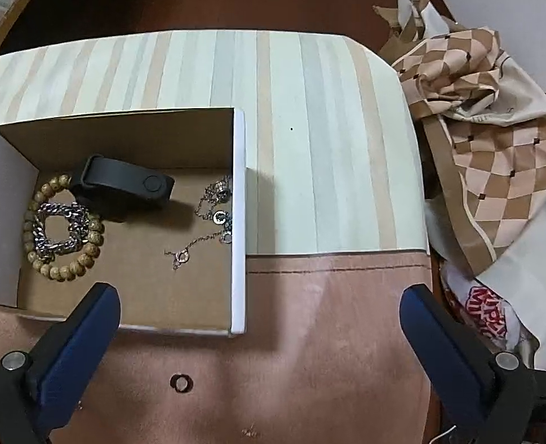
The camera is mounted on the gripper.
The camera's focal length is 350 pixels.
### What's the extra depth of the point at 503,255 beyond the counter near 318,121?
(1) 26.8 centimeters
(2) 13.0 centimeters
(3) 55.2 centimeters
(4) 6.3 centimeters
1

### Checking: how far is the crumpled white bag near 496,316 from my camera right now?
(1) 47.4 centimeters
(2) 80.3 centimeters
1

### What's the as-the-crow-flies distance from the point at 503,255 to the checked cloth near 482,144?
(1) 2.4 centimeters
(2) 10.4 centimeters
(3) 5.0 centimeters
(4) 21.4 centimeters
4

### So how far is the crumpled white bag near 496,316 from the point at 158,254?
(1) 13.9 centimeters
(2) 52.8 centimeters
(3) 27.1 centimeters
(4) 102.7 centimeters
2

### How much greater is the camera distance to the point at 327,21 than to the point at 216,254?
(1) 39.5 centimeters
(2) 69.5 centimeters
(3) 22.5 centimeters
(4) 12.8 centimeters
2

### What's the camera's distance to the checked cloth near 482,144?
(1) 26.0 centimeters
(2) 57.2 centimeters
2

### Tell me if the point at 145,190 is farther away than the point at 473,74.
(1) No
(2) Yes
1

